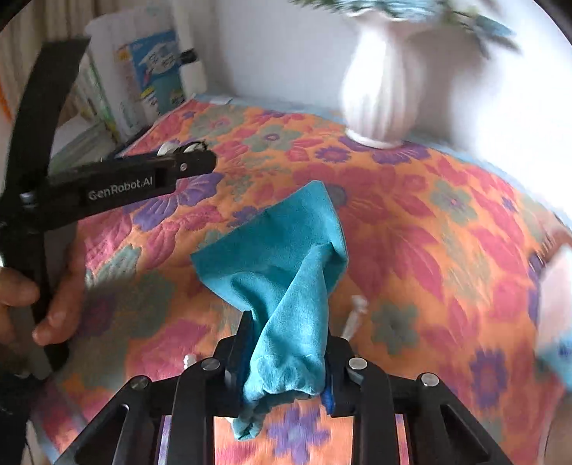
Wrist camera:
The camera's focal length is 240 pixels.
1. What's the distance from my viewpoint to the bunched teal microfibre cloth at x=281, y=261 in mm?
126
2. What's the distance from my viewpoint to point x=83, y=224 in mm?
212
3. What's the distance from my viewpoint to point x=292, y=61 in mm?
348
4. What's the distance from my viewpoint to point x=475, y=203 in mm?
195
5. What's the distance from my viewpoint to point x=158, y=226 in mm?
196
